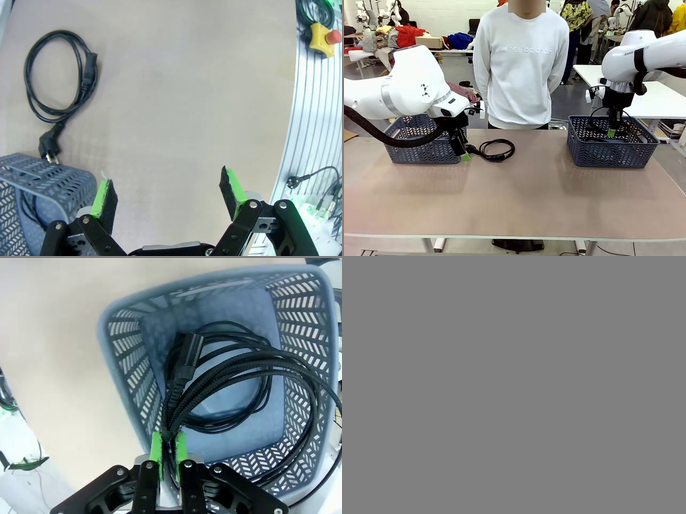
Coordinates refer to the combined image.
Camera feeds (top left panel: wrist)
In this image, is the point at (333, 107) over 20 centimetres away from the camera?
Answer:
Yes
